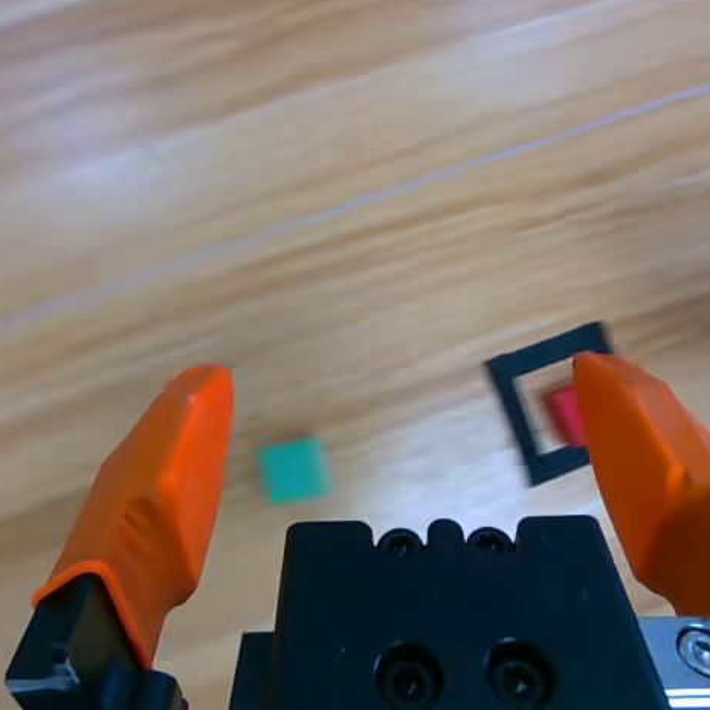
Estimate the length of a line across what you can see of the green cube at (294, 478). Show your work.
Real size ≈ 4.2 cm
Opposite edges: (287, 442), (299, 502)
Size in the image = √((299 − 287)² + (502 − 442)²) = 61 px
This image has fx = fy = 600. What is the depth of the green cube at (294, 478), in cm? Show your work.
Distance = focal length × real size ÷ size in the image = 600 × 4.2 ÷ 61 = 41.3 cm
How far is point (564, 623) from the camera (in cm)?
6.8
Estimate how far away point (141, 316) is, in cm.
47.1
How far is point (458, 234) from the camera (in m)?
0.483
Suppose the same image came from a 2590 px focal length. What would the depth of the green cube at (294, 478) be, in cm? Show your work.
Distance = focal length × real size ÷ size in the image = 2590 × 4.2 ÷ 61 = 178.3 cm
